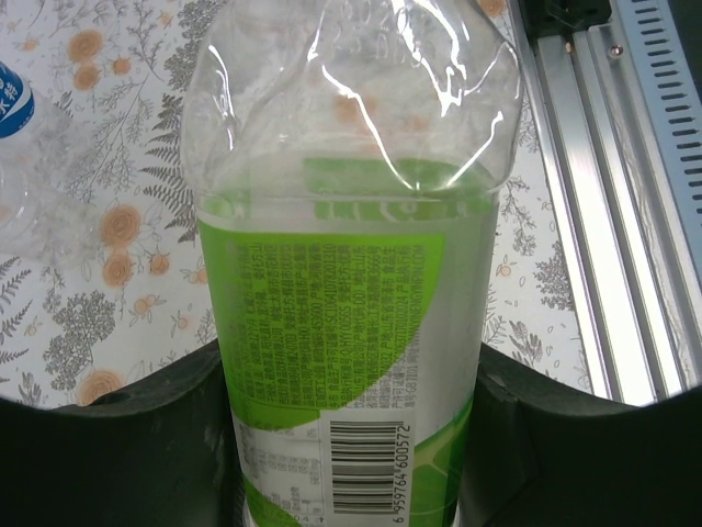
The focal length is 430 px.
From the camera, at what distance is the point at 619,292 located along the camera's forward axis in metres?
0.316

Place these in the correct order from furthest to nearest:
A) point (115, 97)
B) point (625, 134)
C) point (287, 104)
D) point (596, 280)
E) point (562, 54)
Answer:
point (115, 97) → point (562, 54) → point (625, 134) → point (596, 280) → point (287, 104)

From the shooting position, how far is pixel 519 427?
63mm

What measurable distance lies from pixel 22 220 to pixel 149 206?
0.129 meters

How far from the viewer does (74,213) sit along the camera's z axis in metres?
0.397

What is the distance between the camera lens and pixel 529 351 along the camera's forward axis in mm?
314

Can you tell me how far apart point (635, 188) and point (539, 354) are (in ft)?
0.503

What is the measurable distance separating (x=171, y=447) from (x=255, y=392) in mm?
16

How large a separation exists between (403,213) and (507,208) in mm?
310

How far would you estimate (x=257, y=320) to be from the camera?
0.232ft

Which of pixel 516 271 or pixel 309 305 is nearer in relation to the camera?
pixel 309 305

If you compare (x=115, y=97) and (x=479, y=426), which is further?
(x=115, y=97)

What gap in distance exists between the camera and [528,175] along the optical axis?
0.348 m

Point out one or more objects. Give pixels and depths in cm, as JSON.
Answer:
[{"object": "aluminium rail", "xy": [614, 187], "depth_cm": 33.6}]

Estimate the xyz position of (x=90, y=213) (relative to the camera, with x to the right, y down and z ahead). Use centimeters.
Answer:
(-23.8, -4.7, 39.5)

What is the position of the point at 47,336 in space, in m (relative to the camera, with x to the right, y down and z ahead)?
(-0.260, 0.063, 0.369)

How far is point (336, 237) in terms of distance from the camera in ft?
0.207

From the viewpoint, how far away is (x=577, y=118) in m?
0.355
